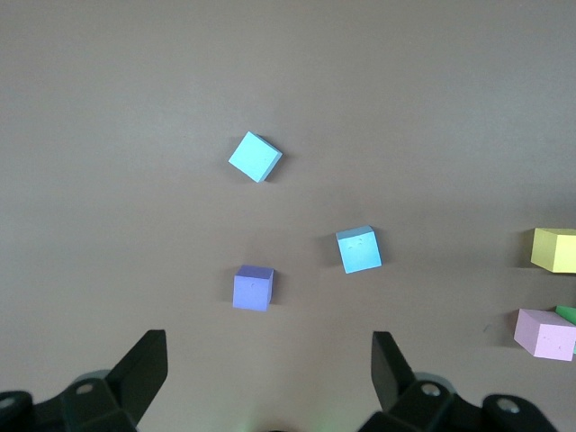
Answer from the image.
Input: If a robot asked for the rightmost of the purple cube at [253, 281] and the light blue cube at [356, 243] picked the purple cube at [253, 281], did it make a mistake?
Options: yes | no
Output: yes
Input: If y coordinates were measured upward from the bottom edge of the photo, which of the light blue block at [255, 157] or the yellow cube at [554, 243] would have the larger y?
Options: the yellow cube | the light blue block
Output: the light blue block
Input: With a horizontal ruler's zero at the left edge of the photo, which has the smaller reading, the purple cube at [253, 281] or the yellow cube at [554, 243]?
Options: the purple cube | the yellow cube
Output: the purple cube
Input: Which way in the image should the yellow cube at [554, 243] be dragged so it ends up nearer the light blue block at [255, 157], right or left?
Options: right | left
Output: left
